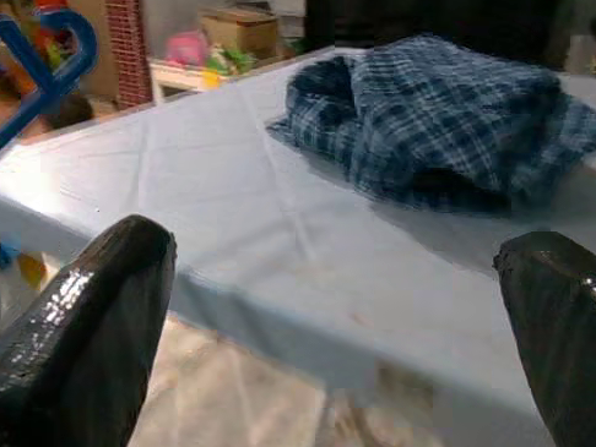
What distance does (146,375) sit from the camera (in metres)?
0.087

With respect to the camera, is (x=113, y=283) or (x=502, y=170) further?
(x=502, y=170)

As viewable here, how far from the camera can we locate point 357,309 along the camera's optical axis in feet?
0.865

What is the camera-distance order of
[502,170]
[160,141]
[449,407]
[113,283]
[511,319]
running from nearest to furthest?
[113,283], [511,319], [449,407], [502,170], [160,141]

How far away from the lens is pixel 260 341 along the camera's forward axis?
0.274 m

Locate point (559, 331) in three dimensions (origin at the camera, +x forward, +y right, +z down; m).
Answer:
(0.080, 0.042, 0.018)

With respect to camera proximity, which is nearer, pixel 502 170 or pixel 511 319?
pixel 511 319

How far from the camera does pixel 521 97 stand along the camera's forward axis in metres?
0.336

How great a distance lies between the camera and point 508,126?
32.3 cm

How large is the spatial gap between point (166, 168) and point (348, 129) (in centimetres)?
15.3

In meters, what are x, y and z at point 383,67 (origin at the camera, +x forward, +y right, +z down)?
(0.373, 0.064, -0.117)

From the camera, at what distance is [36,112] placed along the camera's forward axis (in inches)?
8.99

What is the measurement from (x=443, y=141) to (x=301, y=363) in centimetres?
16.9

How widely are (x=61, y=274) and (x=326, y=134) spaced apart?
1.138 feet

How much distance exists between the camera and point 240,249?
1.009 ft

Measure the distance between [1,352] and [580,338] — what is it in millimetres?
80

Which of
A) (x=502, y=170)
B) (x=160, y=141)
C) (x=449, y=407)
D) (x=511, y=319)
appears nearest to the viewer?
(x=511, y=319)

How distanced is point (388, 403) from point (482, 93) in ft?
0.713

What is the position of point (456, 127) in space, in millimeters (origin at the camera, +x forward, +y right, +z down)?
(324, 103, -62)

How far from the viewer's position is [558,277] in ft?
0.266

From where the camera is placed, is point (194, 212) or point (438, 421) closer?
point (438, 421)

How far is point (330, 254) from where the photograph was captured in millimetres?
309
